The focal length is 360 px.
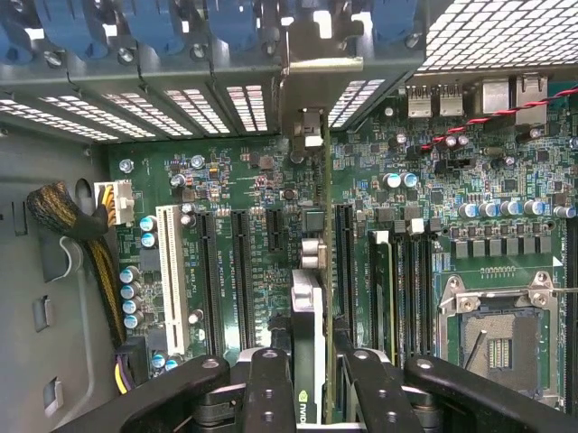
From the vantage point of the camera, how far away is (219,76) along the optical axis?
0.106 metres

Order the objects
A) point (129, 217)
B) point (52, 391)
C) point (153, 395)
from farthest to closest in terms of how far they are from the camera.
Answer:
point (129, 217)
point (52, 391)
point (153, 395)

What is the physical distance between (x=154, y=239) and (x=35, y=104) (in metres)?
0.102

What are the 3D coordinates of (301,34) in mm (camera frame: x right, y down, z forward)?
(4, -53, 101)

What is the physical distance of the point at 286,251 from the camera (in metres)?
0.215

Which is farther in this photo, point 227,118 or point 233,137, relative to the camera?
point 233,137

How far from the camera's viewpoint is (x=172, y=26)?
90mm

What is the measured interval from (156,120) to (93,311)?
0.114 m

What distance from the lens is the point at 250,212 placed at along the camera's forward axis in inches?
8.40

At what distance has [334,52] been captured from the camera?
102mm

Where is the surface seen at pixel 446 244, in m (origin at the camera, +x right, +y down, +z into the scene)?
(0.097, 0.015, 0.218)

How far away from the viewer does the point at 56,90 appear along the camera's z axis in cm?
10.7

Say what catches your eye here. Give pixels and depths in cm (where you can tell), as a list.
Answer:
- gpu [306, 302]
- bare CPU socket [502, 338]: 22.1 cm

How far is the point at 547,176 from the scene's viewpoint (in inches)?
8.53

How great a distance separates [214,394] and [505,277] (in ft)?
0.652

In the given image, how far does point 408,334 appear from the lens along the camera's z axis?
21.9cm

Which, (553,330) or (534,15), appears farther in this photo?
(553,330)

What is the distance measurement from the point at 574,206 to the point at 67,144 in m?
0.294
